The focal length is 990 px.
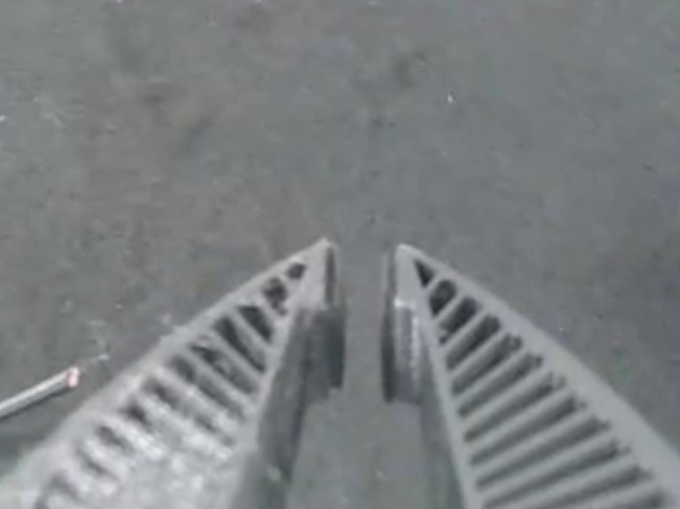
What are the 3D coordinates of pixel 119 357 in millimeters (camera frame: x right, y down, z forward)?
(-51, 23, 240)

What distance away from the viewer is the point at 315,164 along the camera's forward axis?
25.1cm

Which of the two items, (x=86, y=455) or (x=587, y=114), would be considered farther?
(x=587, y=114)

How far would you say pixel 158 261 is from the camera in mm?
249

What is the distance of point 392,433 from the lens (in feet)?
0.71

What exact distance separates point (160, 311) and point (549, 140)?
102 mm

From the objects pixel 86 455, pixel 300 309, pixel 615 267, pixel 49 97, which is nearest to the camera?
pixel 86 455

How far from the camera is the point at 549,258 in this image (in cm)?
22.5

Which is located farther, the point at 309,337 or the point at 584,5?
the point at 584,5

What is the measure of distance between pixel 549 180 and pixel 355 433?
7.4cm

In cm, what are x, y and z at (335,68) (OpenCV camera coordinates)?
(-0.1, -5.0, 26.3)

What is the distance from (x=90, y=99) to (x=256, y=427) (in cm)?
19.5

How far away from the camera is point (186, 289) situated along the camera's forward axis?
0.24 m

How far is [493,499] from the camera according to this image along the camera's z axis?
9.6cm

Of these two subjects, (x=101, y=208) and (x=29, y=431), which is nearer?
(x=29, y=431)

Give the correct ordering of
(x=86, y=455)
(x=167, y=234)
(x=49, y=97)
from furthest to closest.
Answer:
(x=49, y=97), (x=167, y=234), (x=86, y=455)

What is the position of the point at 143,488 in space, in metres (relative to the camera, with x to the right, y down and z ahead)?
(-0.018, 0.021, 0.095)

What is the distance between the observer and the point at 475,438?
104 millimetres

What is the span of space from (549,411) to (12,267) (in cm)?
18.7

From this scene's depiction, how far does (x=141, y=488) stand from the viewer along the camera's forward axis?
9.5cm

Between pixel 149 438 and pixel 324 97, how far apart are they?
0.562ft

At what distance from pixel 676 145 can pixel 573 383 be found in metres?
0.14

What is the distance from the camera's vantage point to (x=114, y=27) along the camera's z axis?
0.946ft
